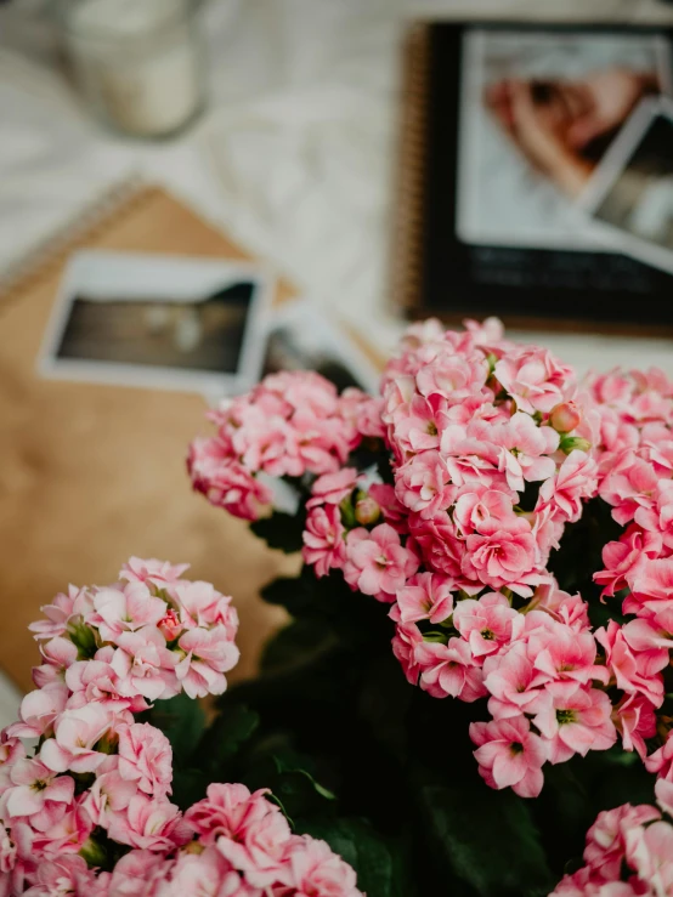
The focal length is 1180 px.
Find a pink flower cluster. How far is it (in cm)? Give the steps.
Pixel: (479, 540)
Edge pixels: (431, 322), (530, 795)
Size in the image = √((530 - 431)² + (795 - 322)²) = 483 px
Physical size ≈ 12.8 cm
Depth = focal length × physical size / size in the image = 1180 × 12.8 / 483 = 31.3 cm
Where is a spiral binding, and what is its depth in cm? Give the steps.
Pixel: (412, 174)
Edge pixels: (405, 312), (419, 23)
Size in the image = √((419 - 405)² + (312 - 23)²) = 289 px
Physical size ≈ 14.1 cm
Depth = focal length × physical size / size in the image = 1180 × 14.1 / 289 = 57.6 cm
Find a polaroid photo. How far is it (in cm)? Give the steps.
Pixel: (158, 323)
Edge pixels: (51, 321), (263, 323)
Size in the image = √((263 - 51)² + (323 - 321)²) = 212 px
Physical size ≈ 9.9 cm
Depth = focal length × physical size / size in the image = 1180 × 9.9 / 212 = 55.1 cm
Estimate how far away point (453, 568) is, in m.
0.313
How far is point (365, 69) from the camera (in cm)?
62.3
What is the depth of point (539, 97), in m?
0.585
